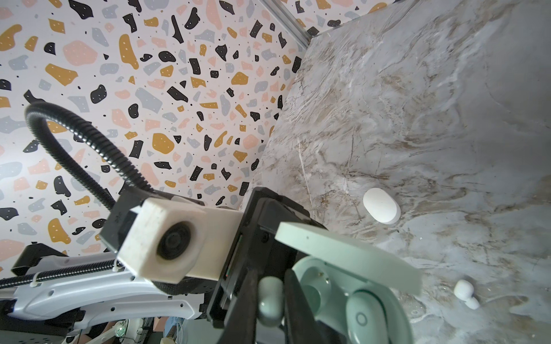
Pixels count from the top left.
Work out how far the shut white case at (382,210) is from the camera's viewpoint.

30.8 centimetres.

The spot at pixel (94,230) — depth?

56.6 centimetres.

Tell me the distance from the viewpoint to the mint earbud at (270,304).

7.4 centimetres.

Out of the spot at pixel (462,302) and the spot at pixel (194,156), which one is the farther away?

The spot at pixel (194,156).

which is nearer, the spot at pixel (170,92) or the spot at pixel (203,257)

The spot at pixel (203,257).

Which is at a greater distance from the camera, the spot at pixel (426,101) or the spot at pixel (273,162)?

The spot at pixel (273,162).

